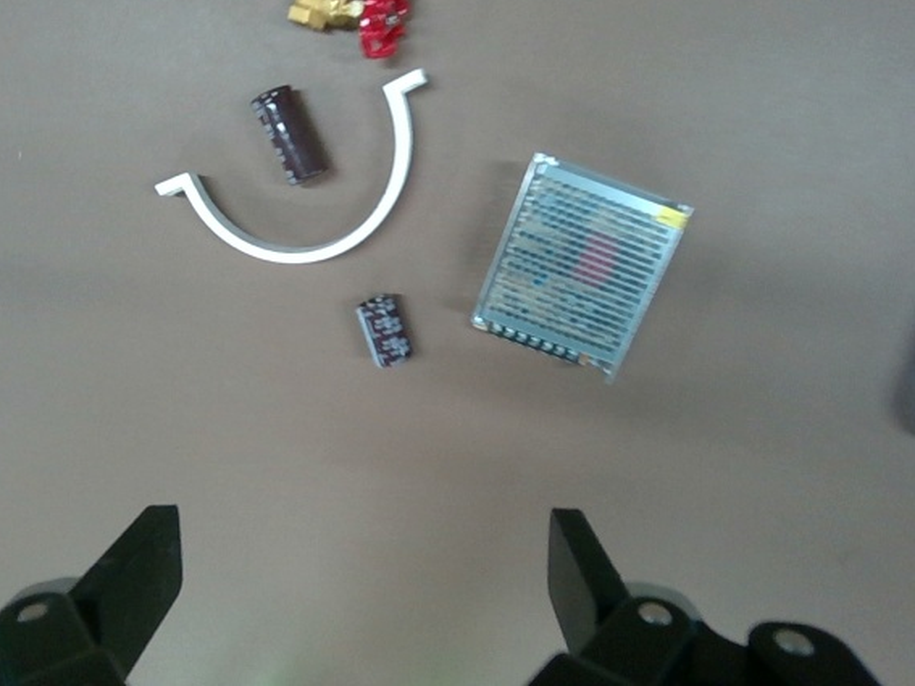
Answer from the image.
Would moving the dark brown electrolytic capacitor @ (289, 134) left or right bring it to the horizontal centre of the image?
Right
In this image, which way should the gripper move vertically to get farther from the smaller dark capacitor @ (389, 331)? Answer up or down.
Down
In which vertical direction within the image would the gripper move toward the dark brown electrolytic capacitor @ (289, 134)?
Up
